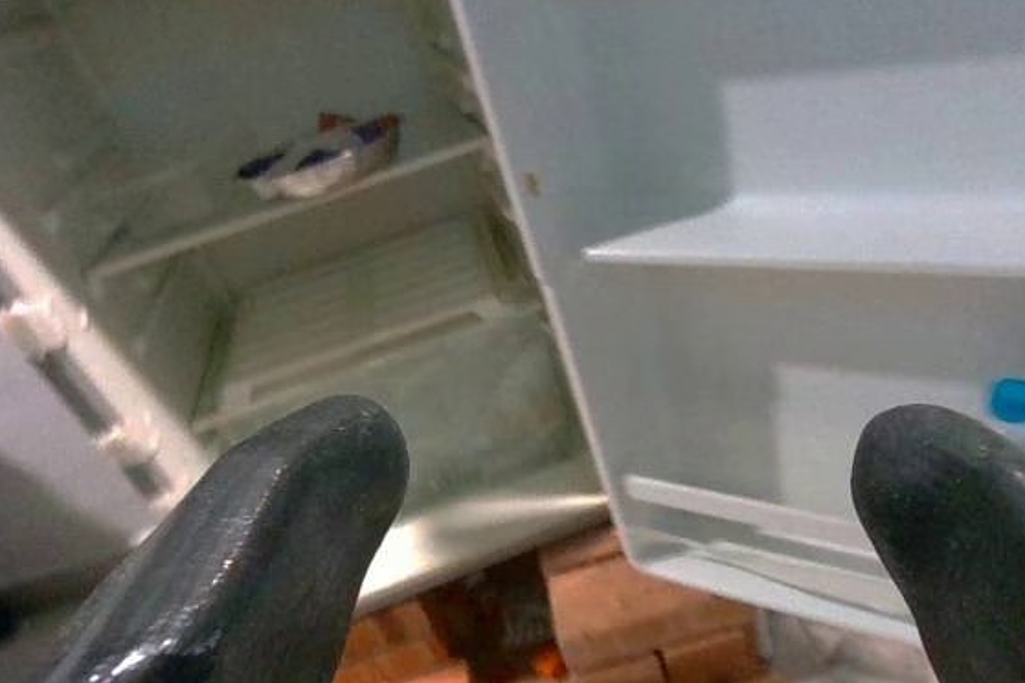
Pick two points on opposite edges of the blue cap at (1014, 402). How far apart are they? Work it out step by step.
Real size ≈ 3.0 cm
Endpoints: (1012, 423), (1018, 378)
Size in pixels = √((1018 − 1012)² + (423 − 378)²) = 45 px
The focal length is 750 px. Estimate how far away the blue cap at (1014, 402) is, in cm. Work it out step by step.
Depth = focal length × real size / size in pixels = 750 × 3.0 / 45 = 50.0 cm
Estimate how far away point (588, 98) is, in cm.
45.9
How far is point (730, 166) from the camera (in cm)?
47.1
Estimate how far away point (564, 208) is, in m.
0.468
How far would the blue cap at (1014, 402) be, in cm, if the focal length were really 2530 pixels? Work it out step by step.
Depth = focal length × real size / size in pixels = 2530 × 3.0 / 45 = 168.7 cm
